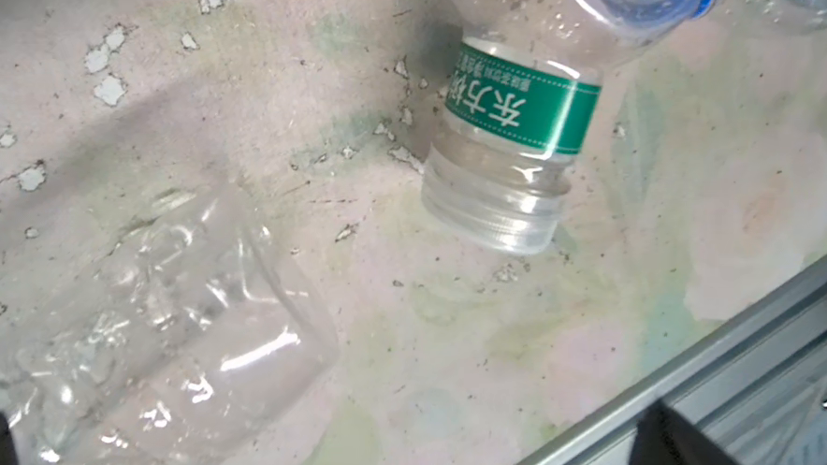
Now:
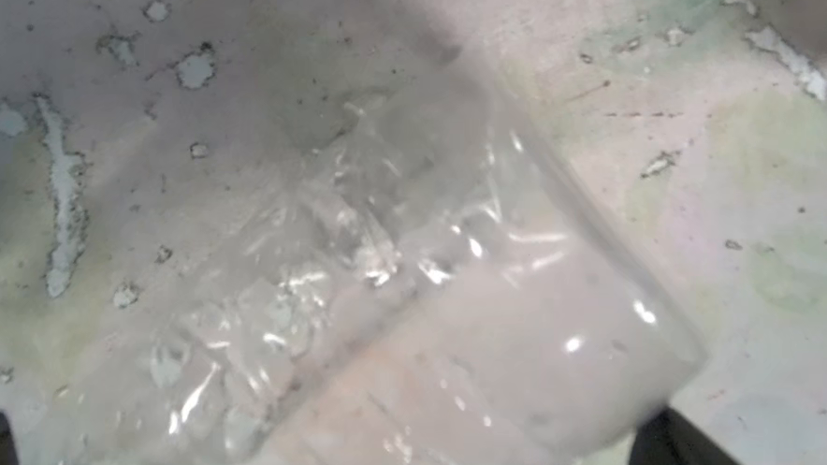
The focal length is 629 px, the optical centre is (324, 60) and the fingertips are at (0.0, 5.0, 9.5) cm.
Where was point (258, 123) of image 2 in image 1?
[75, 213]
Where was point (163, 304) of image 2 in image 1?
out of view
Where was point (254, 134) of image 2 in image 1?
[72, 220]
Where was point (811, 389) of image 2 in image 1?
[460, 381]
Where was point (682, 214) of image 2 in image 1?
[364, 264]
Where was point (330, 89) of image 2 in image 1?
[126, 189]
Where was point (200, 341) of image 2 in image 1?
[26, 373]
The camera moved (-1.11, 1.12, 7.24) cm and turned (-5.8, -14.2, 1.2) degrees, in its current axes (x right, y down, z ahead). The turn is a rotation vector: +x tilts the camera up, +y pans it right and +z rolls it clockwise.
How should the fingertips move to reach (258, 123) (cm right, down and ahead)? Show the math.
Match in image 1: (75, 213)
Lens distortion: small, but non-square pixels can throw off triangulation
Depth by eye ≈ 11.8 cm
Right of the camera = (x - centre x) * depth / focal length = (258 - 324) * 11.8 / 629 = -1.2 cm
Down from the camera = (y - centre y) * depth / focal length = (123 - 60) * 11.8 / 629 = 1.2 cm
From the fingertips = (right, down, depth) - fingertips = (-1.2, 1.2, 11.8) - (0.0, 5.0, 9.5) = (-1.2, -3.8, 2.3) cm
Between the fingers? no
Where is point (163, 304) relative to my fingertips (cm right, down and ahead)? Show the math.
Match in image 1: out of view, so can't triangulate
Depth by eye ≈ 12.9 cm
Right of the camera ≈ -3.3 cm
Down from the camera ≈ 4.6 cm
From the fingertips = (right, down, depth) - fingertips = (-3.3, 4.6, 12.9) - (0.0, 5.0, 9.5) = (-3.3, -0.4, 3.4) cm
Between the fingers? no
